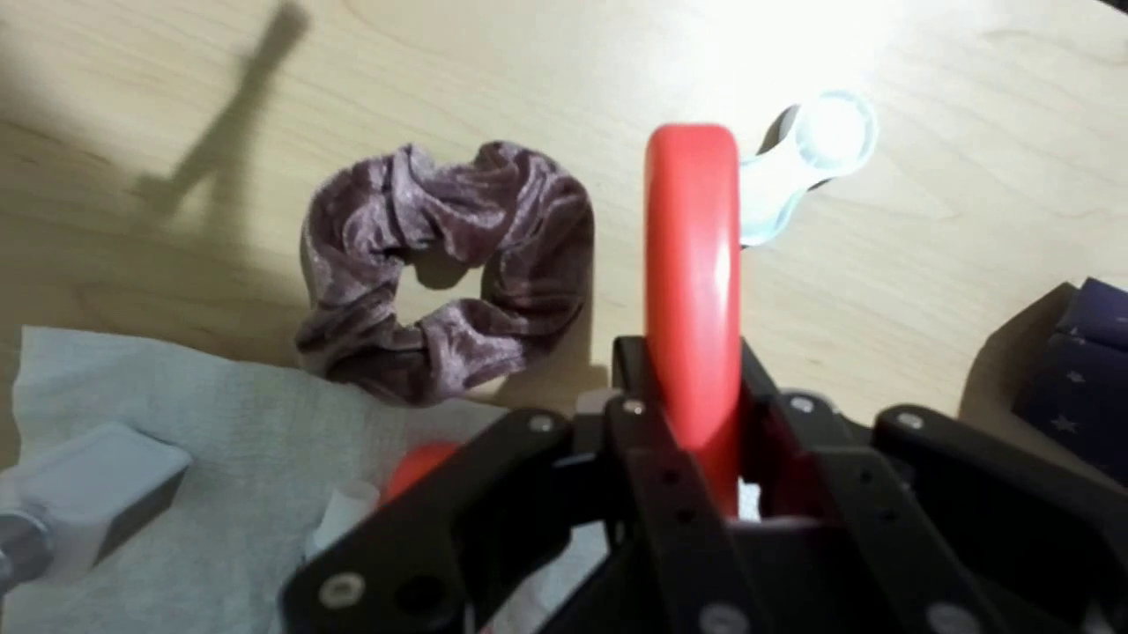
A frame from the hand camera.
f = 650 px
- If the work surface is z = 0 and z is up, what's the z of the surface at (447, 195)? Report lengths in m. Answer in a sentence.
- The surface at (447, 195) is 0.027 m above the work surface.
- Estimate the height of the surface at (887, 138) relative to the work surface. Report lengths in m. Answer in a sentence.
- The surface at (887, 138) is 0.000 m above the work surface.
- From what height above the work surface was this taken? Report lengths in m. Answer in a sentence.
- The camera is 0.240 m above the work surface.
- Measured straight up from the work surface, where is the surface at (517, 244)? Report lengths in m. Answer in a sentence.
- Relative to the work surface, the height of the surface at (517, 244) is 0.022 m.
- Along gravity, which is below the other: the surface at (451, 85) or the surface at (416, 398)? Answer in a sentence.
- The one that's lower is the surface at (451, 85).
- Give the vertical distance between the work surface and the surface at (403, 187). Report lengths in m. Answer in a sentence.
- The surface at (403, 187) is 0.031 m above the work surface.
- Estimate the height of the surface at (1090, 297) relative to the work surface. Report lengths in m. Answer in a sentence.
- Measured up from the work surface, the surface at (1090, 297) is at 0.018 m.
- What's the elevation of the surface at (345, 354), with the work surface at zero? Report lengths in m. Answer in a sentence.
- The surface at (345, 354) is 0.018 m above the work surface.
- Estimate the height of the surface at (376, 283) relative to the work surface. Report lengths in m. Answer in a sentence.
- The surface at (376, 283) is 0.019 m above the work surface.
